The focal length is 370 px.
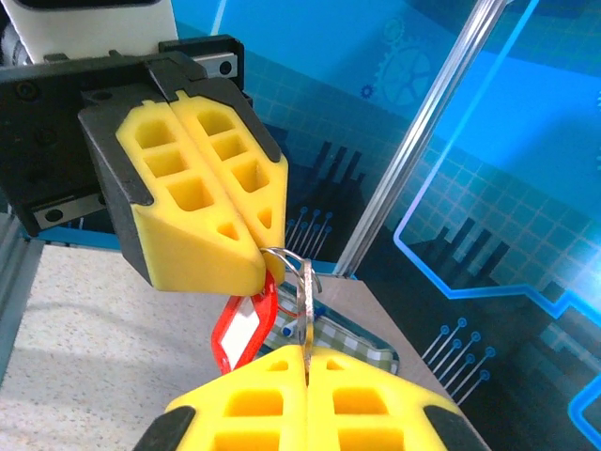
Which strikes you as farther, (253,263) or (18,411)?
(18,411)

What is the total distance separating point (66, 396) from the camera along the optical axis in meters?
0.421

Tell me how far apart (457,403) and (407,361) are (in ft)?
0.380

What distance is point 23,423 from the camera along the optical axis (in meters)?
0.382

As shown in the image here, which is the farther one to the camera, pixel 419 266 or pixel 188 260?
pixel 419 266

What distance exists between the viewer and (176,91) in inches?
4.76

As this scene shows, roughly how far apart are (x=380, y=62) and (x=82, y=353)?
0.726 meters

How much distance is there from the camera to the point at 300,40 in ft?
2.181

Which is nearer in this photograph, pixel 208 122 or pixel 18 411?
pixel 208 122

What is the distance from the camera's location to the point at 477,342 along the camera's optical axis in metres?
0.681

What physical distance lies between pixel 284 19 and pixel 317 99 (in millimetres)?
160

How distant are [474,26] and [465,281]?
0.528m

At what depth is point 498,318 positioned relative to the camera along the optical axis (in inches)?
25.91

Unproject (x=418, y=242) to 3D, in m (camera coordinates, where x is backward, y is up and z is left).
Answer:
(-0.842, -0.031, -0.267)

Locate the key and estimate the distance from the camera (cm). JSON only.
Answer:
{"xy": [305, 304], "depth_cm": 9.4}

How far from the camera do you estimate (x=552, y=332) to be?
22.92 inches

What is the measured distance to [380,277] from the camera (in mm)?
922

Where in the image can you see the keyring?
(242, 334)

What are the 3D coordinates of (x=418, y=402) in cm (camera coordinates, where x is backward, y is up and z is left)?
(-6.3, -3.0, -2.0)
